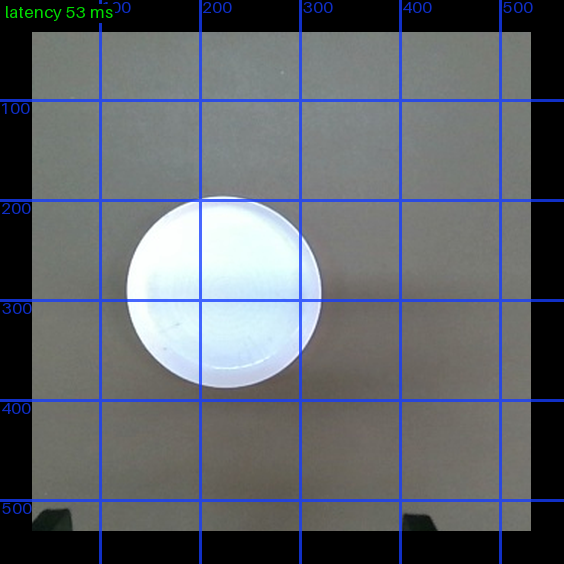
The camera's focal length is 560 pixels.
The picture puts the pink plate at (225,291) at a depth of 549 millimeters.
